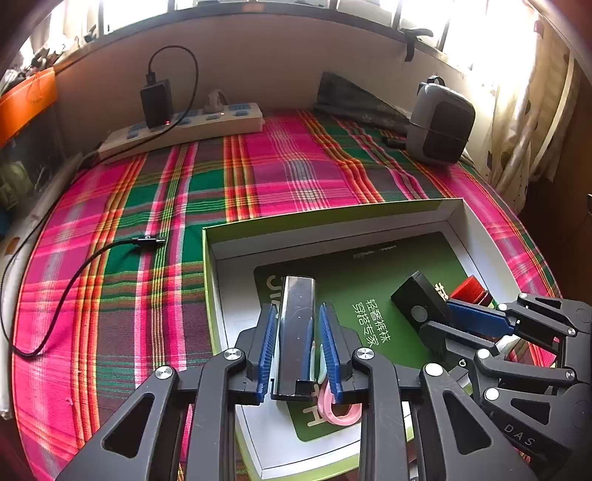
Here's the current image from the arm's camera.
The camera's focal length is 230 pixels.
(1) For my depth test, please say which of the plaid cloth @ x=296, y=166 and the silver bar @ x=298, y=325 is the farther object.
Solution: the plaid cloth
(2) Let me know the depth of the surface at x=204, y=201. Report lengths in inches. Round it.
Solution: 8 inches
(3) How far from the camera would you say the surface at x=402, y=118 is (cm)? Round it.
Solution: 35 centimeters
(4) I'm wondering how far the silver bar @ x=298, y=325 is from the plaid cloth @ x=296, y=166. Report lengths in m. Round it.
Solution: 0.18 meters
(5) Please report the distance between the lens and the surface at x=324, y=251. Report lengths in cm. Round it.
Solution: 17 centimeters
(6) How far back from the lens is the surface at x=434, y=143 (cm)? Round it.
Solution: 27 centimeters
